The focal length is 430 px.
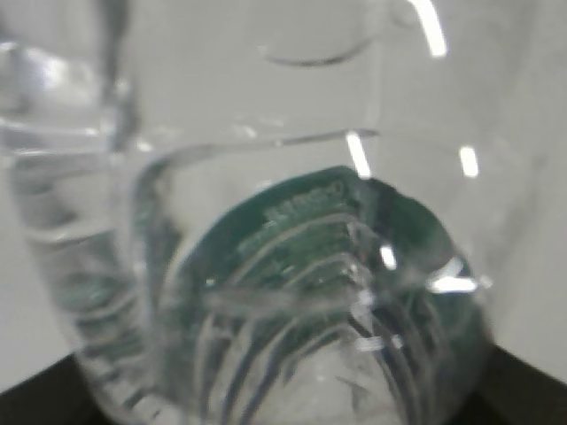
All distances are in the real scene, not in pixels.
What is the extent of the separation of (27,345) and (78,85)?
0.612 feet

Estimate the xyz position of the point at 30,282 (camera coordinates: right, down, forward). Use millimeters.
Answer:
(-176, 59, 304)

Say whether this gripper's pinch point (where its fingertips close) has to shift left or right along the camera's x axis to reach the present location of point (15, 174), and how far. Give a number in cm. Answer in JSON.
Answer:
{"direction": "left", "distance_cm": 17.1}

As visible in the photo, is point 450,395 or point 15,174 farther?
point 15,174

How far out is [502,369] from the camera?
0.07 m

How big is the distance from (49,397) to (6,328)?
0.28 m

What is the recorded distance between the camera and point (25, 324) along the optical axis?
0.31 metres

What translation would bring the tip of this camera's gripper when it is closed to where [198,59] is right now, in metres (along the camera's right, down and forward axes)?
(-0.059, -0.121, 0.181)

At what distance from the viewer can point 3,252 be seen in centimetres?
28.3

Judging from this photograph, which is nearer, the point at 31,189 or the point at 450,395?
the point at 450,395

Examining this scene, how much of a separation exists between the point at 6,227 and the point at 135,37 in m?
0.15

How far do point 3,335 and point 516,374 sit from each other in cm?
32.4

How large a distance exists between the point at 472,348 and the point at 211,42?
0.901 feet

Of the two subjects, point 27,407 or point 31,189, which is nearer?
point 27,407

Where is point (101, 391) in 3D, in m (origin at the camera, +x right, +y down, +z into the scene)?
(-0.028, 0.030, 0.068)

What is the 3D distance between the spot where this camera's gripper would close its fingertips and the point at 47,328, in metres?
0.28

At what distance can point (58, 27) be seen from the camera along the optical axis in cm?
28.8

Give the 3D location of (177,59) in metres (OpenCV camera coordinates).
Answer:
(-0.074, -0.095, 0.301)

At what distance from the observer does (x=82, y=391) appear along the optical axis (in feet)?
0.22

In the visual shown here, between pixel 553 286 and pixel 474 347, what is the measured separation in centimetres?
27.6

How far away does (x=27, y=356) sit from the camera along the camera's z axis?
12.26 inches

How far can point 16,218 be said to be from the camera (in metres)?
0.28

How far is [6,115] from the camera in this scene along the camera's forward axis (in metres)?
0.28

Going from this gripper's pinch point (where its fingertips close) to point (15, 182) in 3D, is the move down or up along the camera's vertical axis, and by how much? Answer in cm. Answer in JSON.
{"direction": "up", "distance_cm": 3.4}

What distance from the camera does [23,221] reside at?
0.28 meters
